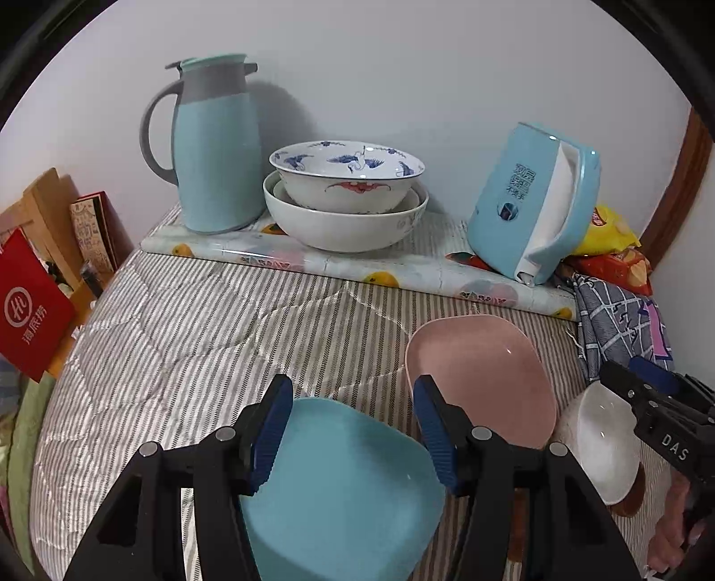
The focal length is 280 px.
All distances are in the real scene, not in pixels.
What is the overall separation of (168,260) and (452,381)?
1.200 ft

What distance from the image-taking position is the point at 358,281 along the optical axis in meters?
0.293

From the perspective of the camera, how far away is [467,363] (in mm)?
249

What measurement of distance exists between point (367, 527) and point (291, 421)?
0.316 ft

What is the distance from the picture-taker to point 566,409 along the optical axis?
184 mm

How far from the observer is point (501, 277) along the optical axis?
294 millimetres

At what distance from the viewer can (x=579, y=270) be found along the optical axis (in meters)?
0.340

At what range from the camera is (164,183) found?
0.404 meters

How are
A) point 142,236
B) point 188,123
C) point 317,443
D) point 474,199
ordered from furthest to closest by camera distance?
1. point 142,236
2. point 474,199
3. point 188,123
4. point 317,443

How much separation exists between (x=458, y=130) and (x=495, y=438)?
405 mm

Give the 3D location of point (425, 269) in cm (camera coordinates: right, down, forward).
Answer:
(7.8, -4.4, 28.8)

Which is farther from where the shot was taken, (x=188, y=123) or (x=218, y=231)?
(x=218, y=231)

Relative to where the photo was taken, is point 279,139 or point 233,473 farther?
point 279,139

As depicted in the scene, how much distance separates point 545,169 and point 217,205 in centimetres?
39.6

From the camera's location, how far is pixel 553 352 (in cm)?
26.6

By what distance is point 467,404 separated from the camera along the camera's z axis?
224mm

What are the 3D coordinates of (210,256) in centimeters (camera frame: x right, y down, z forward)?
(-17.1, -6.5, 29.4)

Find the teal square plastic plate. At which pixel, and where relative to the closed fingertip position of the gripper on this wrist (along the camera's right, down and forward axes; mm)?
(339,495), offset (-10, 96, 32)
